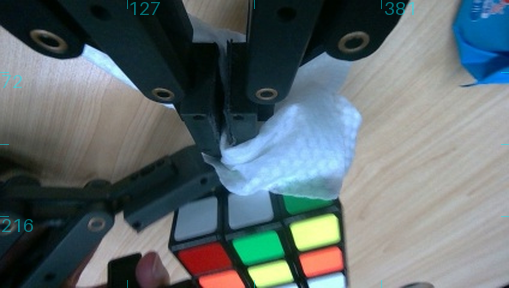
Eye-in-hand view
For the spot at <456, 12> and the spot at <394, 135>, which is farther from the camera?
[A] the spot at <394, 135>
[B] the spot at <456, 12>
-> A
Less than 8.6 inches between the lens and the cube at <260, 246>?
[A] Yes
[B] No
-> A
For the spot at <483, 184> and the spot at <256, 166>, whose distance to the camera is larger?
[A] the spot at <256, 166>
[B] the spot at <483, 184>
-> B
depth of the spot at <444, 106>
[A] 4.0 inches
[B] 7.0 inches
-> B
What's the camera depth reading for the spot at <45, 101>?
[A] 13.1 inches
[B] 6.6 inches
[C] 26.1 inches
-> B
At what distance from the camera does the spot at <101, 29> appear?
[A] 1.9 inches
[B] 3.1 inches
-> A
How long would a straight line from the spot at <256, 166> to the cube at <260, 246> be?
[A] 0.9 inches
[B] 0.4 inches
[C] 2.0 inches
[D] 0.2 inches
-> C
